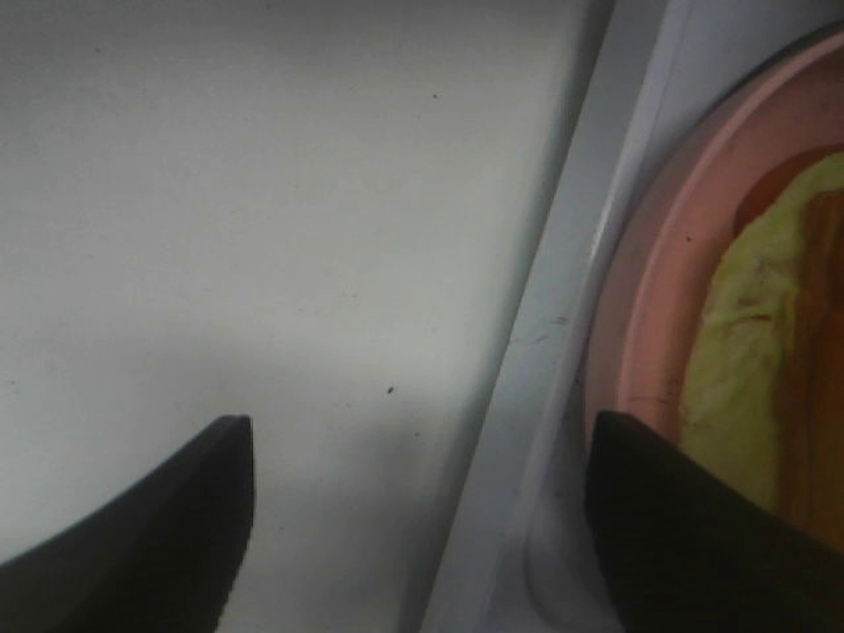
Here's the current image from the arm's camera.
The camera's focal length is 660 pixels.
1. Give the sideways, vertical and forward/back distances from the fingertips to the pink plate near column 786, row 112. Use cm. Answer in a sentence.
Measured from the fingertips in the gripper frame, the pink plate lies 11.5 cm to the right, 5.1 cm up and 10.8 cm forward.
